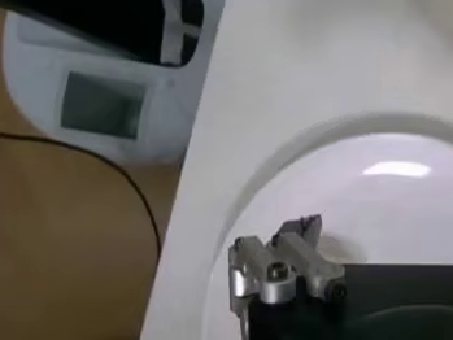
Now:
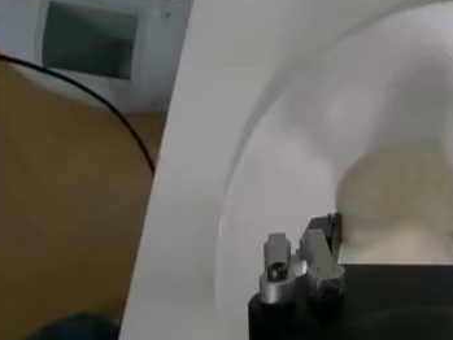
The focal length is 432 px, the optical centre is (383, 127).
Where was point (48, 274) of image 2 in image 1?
[50, 312]
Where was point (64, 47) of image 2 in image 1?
[80, 110]
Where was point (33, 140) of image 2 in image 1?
[44, 187]
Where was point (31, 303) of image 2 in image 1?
out of view
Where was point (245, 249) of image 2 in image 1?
[225, 309]
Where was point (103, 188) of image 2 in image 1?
[105, 232]
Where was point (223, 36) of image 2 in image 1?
[214, 150]
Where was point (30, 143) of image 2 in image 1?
[41, 190]
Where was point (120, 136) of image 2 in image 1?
[123, 184]
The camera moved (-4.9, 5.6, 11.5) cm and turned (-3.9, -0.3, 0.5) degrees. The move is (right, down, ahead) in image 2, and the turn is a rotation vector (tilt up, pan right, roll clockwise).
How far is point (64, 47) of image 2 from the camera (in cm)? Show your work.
In image 1: (80, 110)
Lens distortion: too large to triangulate
Depth by eye ≈ 79.3 cm
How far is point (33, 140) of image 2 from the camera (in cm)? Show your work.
In image 1: (44, 187)
Lens distortion: too large to triangulate
Depth by eye ≈ 101.2 cm
